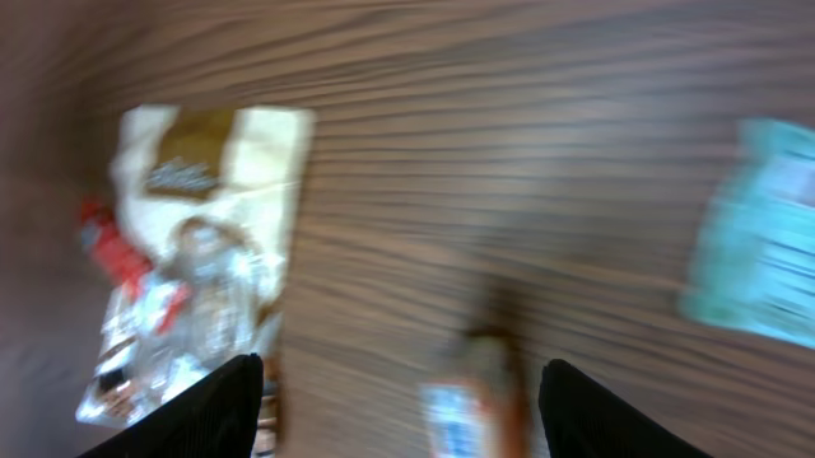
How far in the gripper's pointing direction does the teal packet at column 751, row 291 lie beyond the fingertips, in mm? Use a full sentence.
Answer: The axial distance from the jaws to the teal packet at column 751, row 291 is 60 mm.
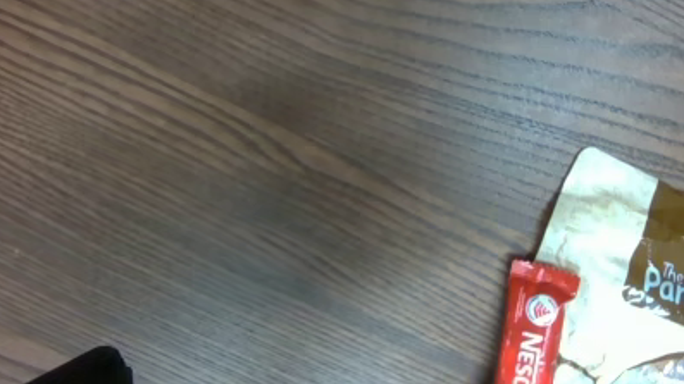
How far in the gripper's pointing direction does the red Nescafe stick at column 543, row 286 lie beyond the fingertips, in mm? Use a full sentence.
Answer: The axial distance from the jaws to the red Nescafe stick at column 543, row 286 is 154 mm.
